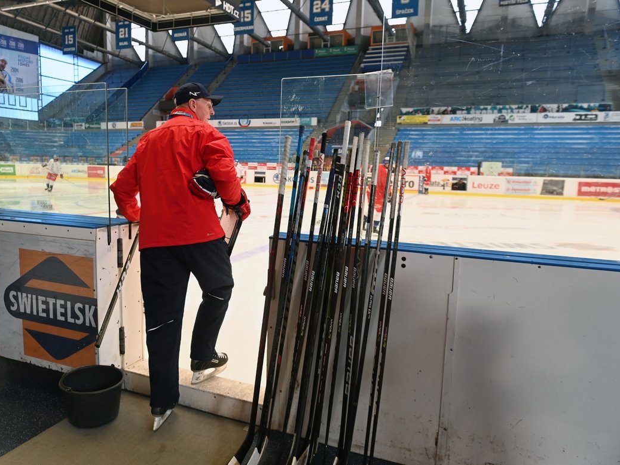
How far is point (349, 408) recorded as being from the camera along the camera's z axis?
148cm

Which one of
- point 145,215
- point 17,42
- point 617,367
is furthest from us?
point 17,42

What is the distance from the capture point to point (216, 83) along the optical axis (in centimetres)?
1985

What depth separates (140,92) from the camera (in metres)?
20.9

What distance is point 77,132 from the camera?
2090mm

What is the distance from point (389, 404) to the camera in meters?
1.55

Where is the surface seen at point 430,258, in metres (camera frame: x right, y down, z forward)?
(0.40, 0.09, 1.48)

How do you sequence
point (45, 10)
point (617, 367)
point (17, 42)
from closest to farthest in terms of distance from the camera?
point (617, 367) < point (17, 42) < point (45, 10)

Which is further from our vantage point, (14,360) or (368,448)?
(14,360)

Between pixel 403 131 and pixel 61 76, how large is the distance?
2207 centimetres

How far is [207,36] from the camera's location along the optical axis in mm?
20484

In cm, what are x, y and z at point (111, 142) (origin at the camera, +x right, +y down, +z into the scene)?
(-91, -41, 201)

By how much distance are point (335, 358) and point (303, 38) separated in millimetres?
20032

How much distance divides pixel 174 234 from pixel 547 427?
1.36m

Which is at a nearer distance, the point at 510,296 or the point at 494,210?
the point at 510,296

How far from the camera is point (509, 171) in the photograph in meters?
1.66

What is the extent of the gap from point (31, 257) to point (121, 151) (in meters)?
0.69

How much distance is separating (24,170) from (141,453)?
5.46 feet

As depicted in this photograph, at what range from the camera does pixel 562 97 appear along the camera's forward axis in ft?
4.83

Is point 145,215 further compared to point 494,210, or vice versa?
point 494,210

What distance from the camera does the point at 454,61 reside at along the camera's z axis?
1.60 meters

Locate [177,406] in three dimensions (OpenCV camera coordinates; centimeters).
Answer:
(-55, 72, 184)

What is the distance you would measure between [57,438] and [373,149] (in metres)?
1.57
